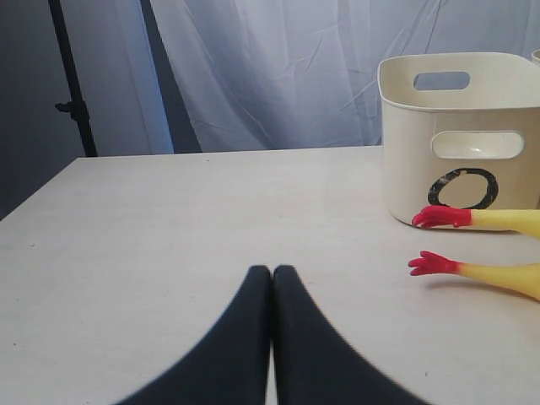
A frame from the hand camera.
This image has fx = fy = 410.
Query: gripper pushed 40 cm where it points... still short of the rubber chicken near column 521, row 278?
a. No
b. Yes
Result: a
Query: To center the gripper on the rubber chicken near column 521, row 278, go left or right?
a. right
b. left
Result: a
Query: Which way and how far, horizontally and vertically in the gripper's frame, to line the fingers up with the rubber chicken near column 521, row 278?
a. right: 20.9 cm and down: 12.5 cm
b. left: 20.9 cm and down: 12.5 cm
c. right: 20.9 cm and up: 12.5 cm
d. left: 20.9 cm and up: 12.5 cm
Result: a
